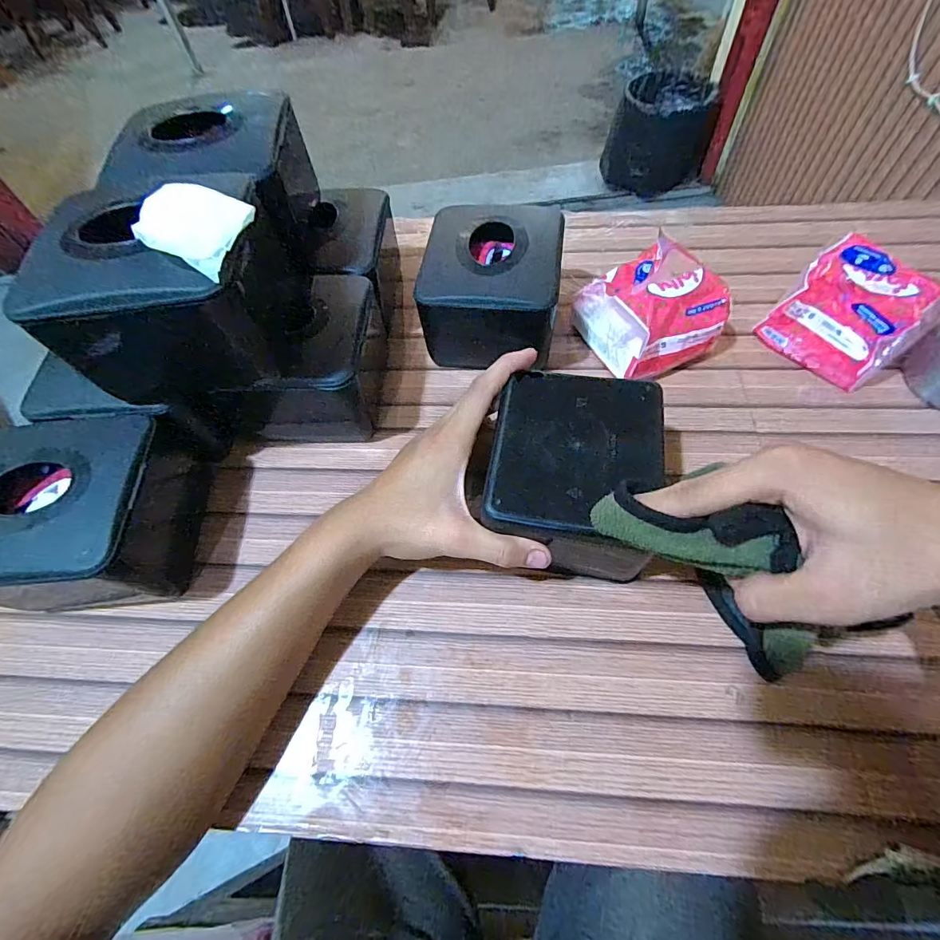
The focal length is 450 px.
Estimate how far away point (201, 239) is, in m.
0.243
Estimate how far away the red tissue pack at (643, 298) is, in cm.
39.8
